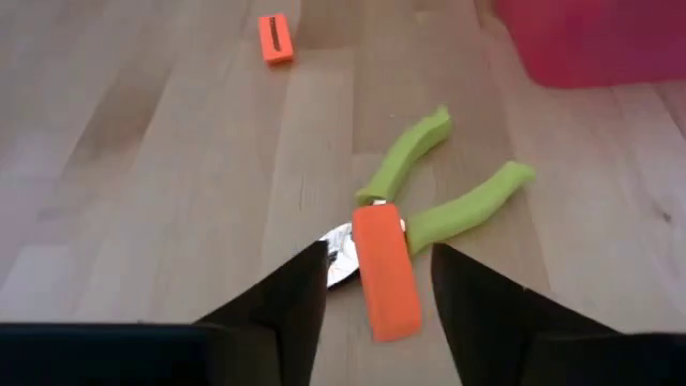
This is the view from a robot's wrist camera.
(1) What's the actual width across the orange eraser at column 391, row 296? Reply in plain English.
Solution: The orange eraser at column 391, row 296 is roughly 2.2 cm across.
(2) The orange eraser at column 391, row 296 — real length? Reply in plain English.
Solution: The true length of the orange eraser at column 391, row 296, not its pixel size, is 6.0 cm.
